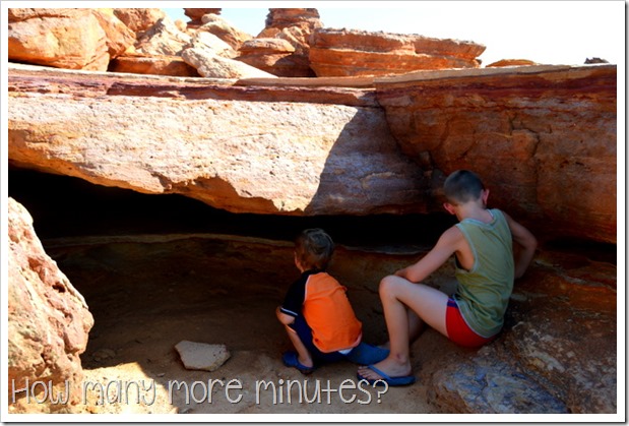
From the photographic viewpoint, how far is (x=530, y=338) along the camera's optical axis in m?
2.83

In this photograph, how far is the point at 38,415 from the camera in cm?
238

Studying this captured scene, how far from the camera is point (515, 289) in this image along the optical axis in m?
3.17

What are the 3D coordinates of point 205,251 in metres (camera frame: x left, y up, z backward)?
(0.82, -0.29, -4.30)

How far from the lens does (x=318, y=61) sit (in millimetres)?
7121

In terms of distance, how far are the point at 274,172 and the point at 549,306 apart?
162cm

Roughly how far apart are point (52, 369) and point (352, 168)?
1.88 m

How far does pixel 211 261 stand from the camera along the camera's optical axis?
432cm

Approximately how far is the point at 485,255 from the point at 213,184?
145 cm

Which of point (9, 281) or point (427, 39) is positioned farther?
point (427, 39)

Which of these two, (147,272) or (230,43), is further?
(230,43)

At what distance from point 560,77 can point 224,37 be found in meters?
9.93

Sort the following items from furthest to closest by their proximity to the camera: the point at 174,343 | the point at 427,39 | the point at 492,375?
the point at 427,39 > the point at 174,343 > the point at 492,375

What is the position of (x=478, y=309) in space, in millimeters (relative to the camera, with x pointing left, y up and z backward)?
(-810, -478, -2830)

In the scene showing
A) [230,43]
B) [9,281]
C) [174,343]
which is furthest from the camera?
[230,43]

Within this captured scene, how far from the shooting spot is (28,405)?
2.36 meters

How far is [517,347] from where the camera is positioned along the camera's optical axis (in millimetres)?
2820

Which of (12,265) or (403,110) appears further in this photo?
(403,110)

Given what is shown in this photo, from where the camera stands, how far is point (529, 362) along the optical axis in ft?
8.97

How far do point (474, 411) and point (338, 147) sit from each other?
5.34 ft

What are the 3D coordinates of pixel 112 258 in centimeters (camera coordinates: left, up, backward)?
(147, -33, -415)

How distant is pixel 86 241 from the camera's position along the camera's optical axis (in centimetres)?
403

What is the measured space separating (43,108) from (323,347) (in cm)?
193
